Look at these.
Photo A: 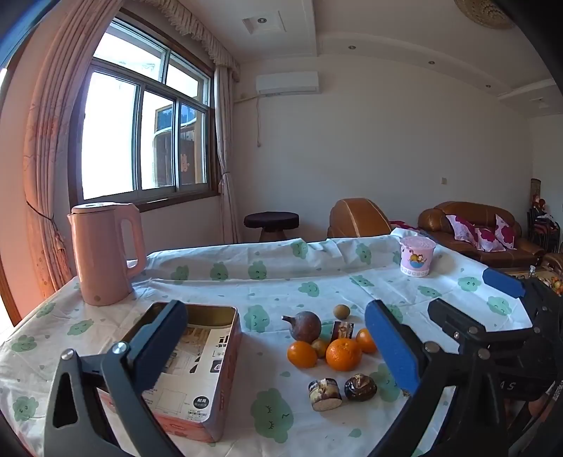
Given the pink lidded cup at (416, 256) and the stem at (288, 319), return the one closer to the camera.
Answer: the stem
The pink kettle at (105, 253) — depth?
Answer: 35.0 centimeters
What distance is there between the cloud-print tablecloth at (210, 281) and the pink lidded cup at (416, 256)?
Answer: 49.4 centimeters
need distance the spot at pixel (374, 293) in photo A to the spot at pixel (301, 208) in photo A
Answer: 226.8 centimeters
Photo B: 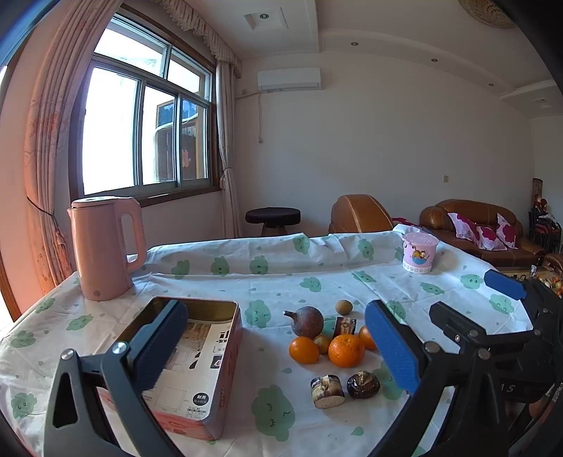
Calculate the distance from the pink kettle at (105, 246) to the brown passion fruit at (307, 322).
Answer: 41.5 centimeters
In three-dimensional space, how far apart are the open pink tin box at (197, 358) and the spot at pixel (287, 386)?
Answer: 12.3 centimeters
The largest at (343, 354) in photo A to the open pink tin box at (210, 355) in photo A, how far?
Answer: 17.7 centimeters
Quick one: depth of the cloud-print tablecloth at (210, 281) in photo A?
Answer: 46.7 centimeters
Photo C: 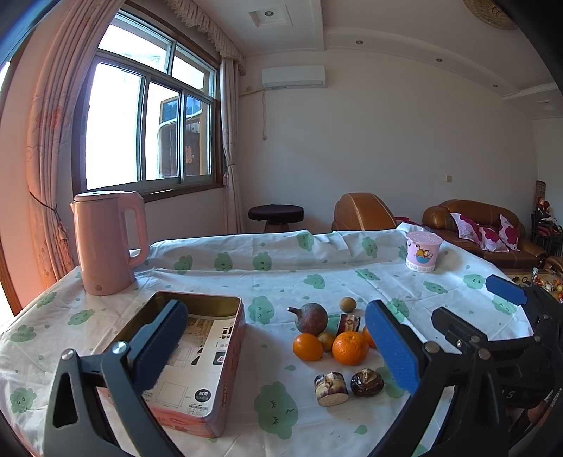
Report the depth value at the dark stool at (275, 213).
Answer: 213.6 centimeters
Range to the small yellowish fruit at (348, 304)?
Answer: 32.8 centimeters
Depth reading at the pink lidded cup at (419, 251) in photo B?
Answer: 43.7 centimeters
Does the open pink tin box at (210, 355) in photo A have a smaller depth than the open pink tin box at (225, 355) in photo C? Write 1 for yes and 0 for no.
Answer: 0
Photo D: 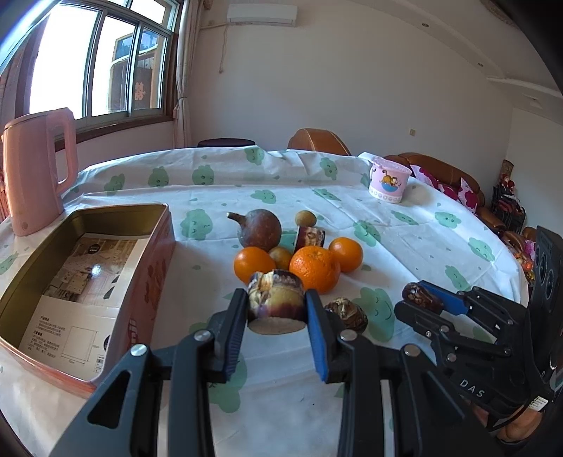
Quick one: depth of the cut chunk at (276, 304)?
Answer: 10.1 centimeters
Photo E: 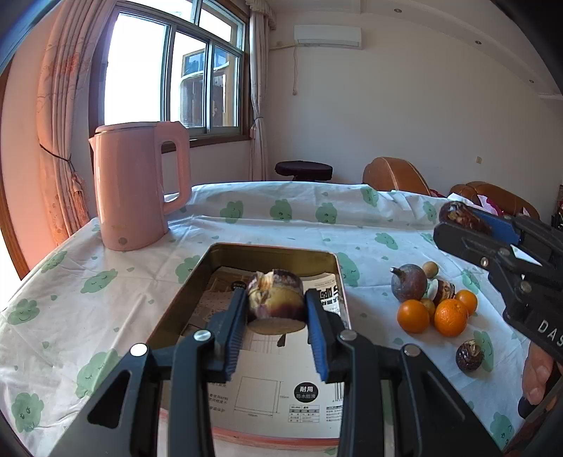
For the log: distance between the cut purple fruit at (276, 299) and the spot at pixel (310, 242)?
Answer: 25.4 centimeters
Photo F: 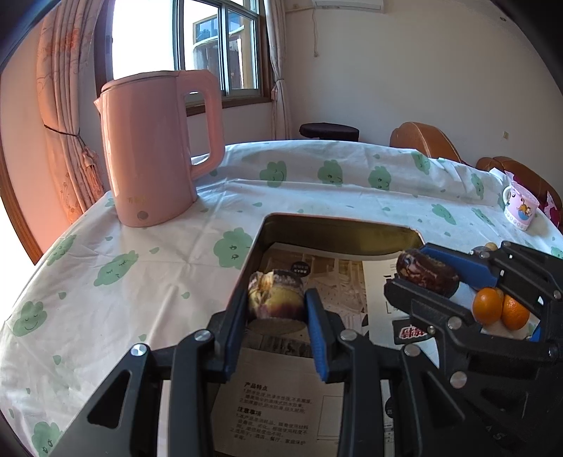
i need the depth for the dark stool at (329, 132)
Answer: 174.7 centimeters
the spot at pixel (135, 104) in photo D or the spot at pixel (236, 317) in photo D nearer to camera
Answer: the spot at pixel (236, 317) in photo D
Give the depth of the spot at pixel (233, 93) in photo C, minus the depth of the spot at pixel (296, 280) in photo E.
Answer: 195.0 centimeters
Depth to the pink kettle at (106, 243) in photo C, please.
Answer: 34.5 centimeters
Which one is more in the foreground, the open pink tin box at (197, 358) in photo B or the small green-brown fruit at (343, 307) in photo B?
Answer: the open pink tin box
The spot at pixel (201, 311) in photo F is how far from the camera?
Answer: 16.4 centimeters
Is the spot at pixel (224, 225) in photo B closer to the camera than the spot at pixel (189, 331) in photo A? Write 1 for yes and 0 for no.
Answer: 0
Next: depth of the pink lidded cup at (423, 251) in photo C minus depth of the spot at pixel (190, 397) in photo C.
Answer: 25.6 centimeters
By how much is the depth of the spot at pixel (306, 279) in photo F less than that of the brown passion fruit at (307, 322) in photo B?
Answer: 7.8 centimeters
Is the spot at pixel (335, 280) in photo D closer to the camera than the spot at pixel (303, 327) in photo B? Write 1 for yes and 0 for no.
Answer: 1
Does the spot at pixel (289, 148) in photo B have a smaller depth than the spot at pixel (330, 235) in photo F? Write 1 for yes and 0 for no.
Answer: 0
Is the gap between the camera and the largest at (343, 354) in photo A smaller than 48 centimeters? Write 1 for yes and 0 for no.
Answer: 1
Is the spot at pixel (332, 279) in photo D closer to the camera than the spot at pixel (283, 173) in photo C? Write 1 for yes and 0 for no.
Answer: 1
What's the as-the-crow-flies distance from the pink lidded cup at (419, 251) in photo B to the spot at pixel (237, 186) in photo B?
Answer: 247.2 centimeters
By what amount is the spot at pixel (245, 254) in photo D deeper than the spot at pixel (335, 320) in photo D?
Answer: 9.5 centimeters
